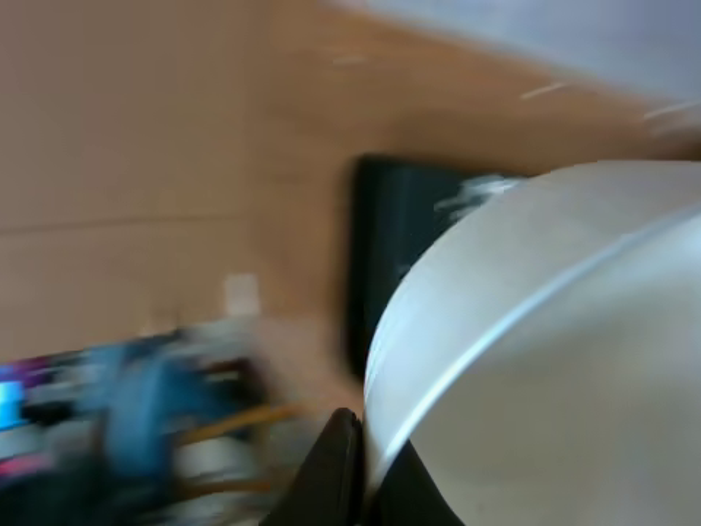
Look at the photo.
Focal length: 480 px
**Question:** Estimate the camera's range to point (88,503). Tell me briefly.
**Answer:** The camera is 130.6 centimeters from point (88,503).

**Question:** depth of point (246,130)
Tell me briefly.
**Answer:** It's 55.9 centimeters away.

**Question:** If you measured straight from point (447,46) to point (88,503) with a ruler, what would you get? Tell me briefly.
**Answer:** Around 149.5 centimeters.

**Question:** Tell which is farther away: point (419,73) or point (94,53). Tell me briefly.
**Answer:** Point (94,53) sits farther back.

